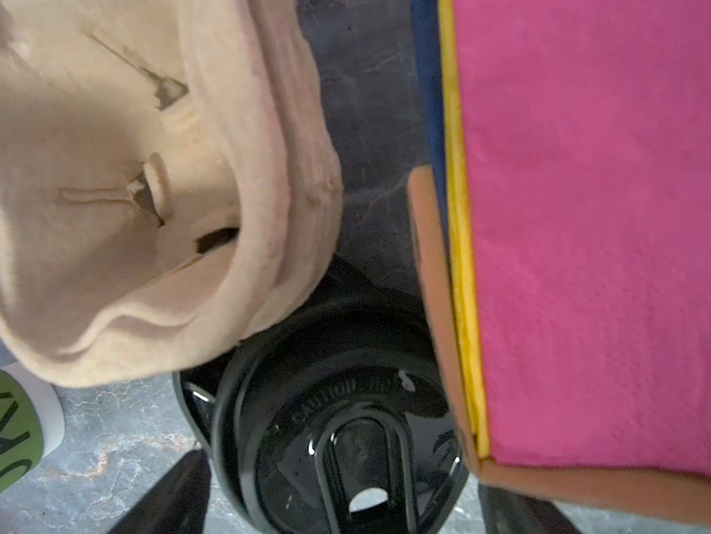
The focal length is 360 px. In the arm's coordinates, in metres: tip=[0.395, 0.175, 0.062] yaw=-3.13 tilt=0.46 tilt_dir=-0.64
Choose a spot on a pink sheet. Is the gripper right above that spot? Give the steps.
Pink sheet: at (655, 80)
Going straight down, the gripper lands at: (351, 455)
Gap right in the image ≈ 0.053 m
Gap up in the image ≈ 0.085 m
Image right, in the arm's axes = (cos(yaw), sin(yaw)) = (cos(-3.13), sin(-3.13)) = (-1.000, -0.012)
Image up, in the arm's axes = (-sin(yaw), cos(yaw)) = (0.012, -1.000)
Move = gap right × image right + gap up × image up = 0.053 × (-1.000, -0.012) + 0.085 × (0.012, -1.000) = (-0.052, -0.086) m
New position = tip + move = (0.395, 0.175) + (-0.052, -0.086) = (0.343, 0.089) m
Length of the move = √((-0.052)² + (-0.086)²) = 0.100 m
Lined up (within 0.02 m)? 0.100 ≥ 0.02, so no
